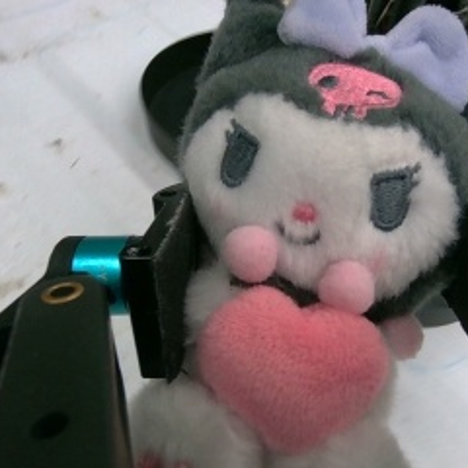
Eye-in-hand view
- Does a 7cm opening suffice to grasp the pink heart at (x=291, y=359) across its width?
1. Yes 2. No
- 1
